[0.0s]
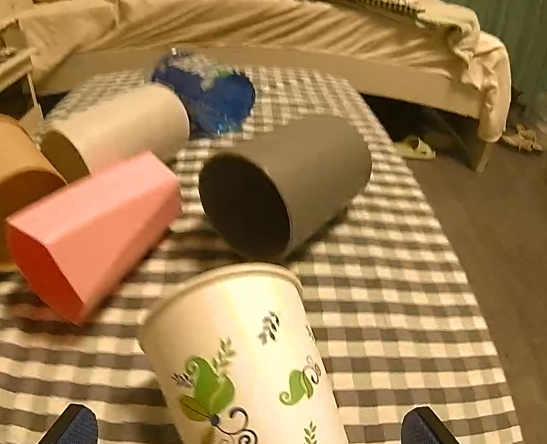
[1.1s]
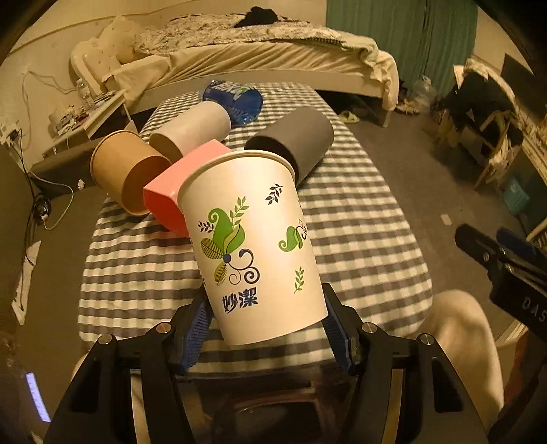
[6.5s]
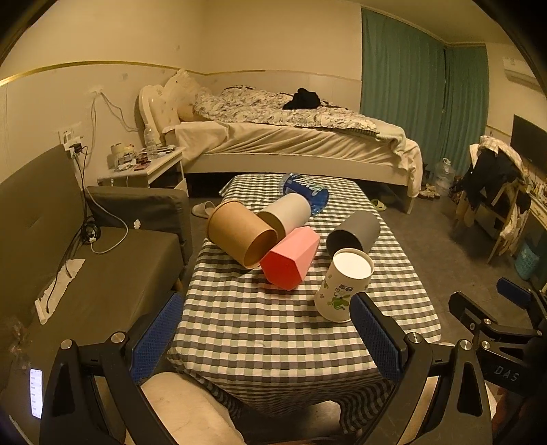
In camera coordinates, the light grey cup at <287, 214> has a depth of 14 inches.
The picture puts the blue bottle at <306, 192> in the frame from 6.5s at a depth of 17 inches.
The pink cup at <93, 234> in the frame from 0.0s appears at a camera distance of 6 inches.
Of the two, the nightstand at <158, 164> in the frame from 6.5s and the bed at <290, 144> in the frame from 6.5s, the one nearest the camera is the nightstand.
